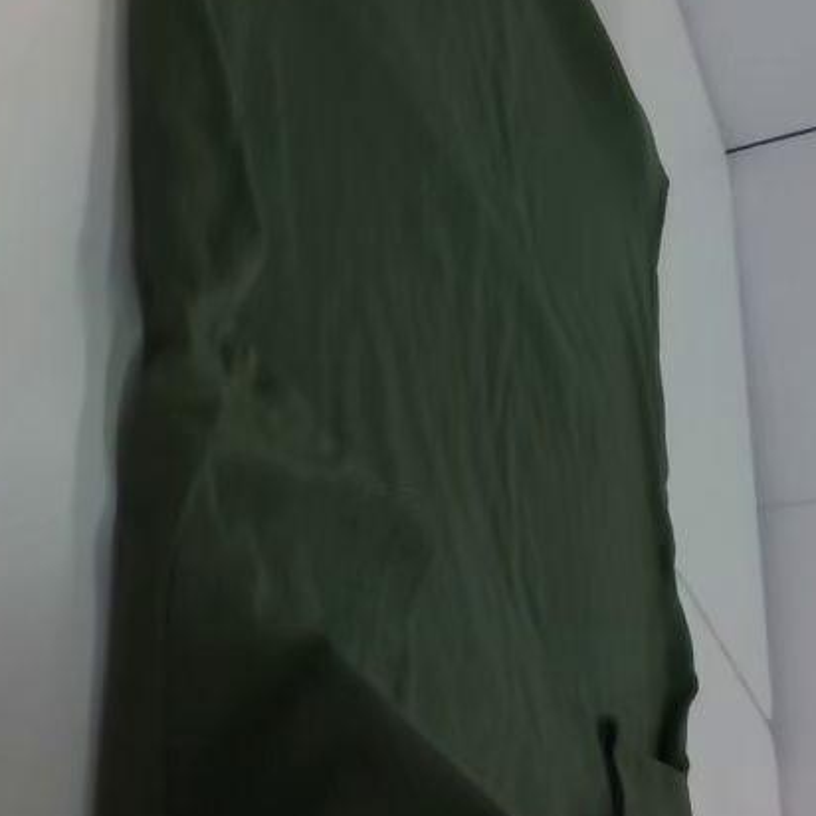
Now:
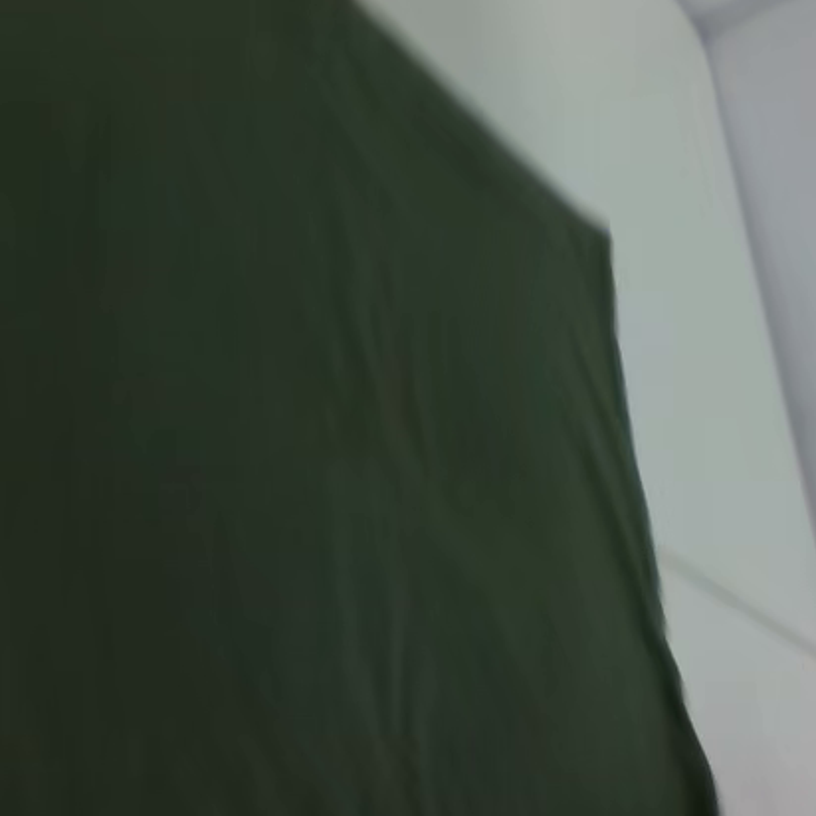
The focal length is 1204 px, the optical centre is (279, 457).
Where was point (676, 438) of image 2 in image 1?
[688, 466]
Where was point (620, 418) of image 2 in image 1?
[660, 422]
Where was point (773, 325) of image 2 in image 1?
[752, 414]
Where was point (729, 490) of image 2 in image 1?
[717, 533]
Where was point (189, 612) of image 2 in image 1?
[385, 392]
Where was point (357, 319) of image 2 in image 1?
[508, 222]
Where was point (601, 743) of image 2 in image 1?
[629, 688]
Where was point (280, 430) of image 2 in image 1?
[453, 280]
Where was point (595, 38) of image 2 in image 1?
[664, 99]
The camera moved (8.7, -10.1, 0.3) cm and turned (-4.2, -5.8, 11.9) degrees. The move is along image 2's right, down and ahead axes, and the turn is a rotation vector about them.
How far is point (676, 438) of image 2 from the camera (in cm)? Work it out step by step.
In image 1: (688, 466)
Lens distortion: small
With the camera's turn undone = (688, 466) rotated by (4.2, 5.8, -11.9) degrees = (814, 275)
Disparity in y = 275 − 438 = -163 px
Pixels from centre = 275 − 457 = -182 px
Depth = (focal length × move down − pixels from centre × move ahead) / disparity = (1204 × (-10.1) − (-182) × 0.3) / (-163) = (-12160.4 − (-54.6)) / (-163) = -12105.8 / (-163) = 74.3 cm
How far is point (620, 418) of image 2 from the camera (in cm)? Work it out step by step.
In image 1: (660, 422)
Lens distortion: small
With the camera's turn undone = (660, 422) rotated by (4.2, 5.8, -11.9) degrees = (776, 236)
Disparity in y = 236 − 418 = -182 px
Pixels from centre = 236 − 457 = -221 px
Depth = (focal length × move down − pixels from centre × move ahead) / disparity = (1204 × (-10.1) − (-221) × 0.3) / (-182) = (-12160.4 − (-66.3)) / (-182) = -12094.1 / (-182) = 66.5 cm
